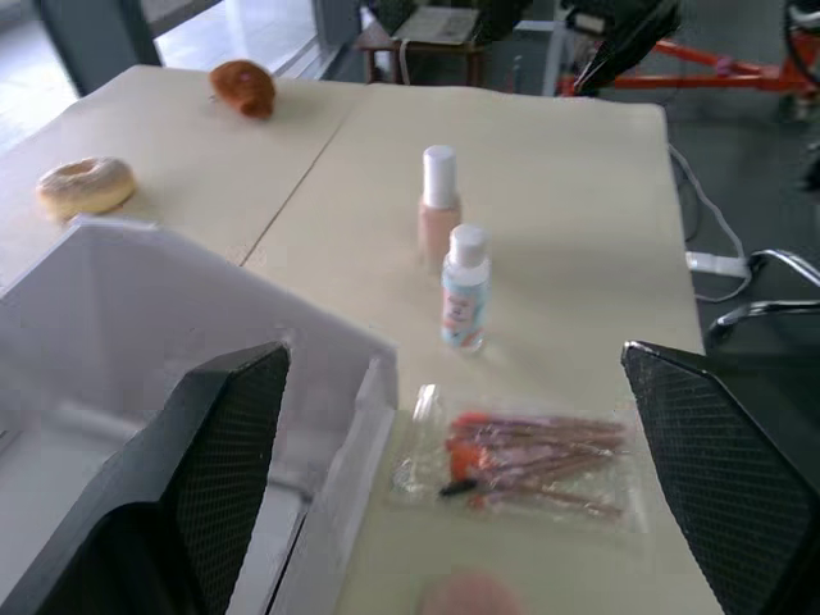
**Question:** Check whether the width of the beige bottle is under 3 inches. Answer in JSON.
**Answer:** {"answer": true}

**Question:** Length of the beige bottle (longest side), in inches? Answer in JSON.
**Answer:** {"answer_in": 4.1}

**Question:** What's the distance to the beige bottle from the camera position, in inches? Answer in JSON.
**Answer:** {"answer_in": 15.7}

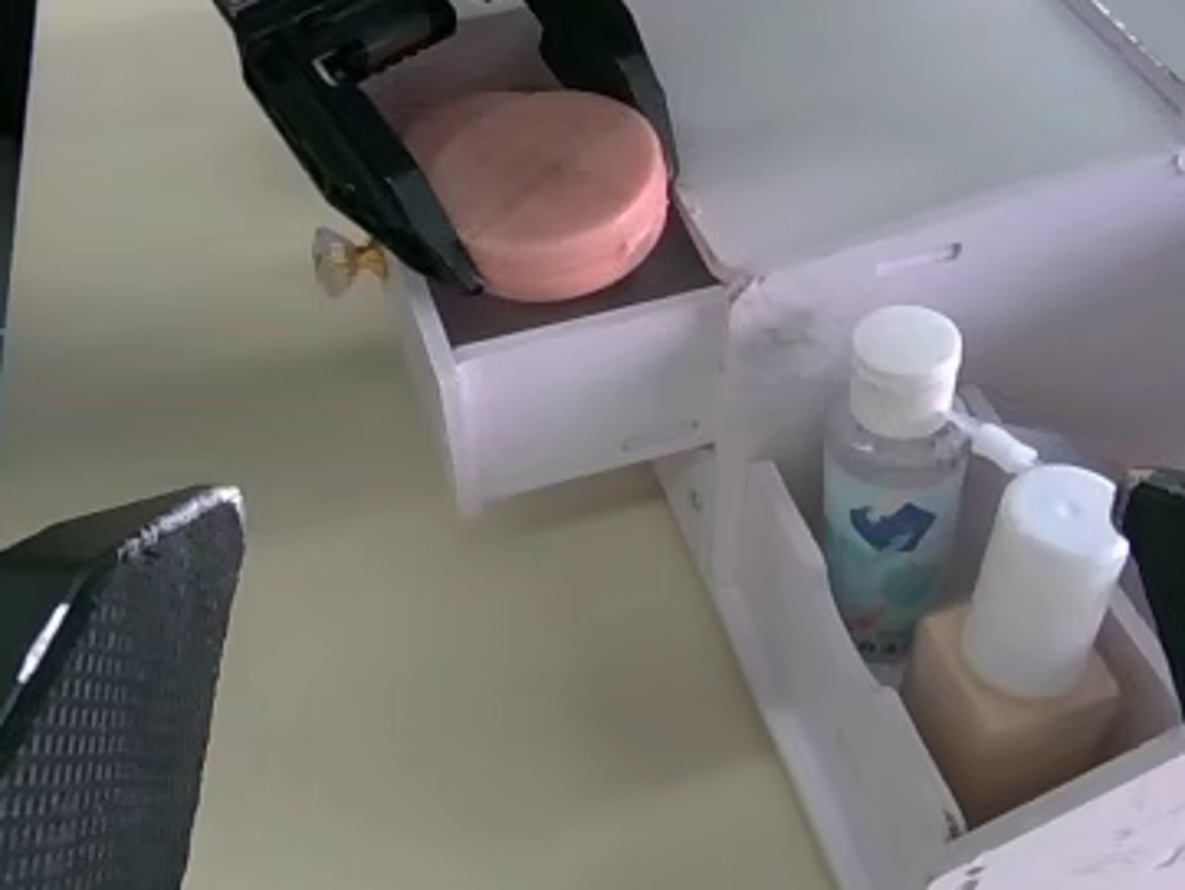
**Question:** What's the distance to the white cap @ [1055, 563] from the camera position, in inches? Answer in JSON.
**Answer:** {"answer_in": 9.2}

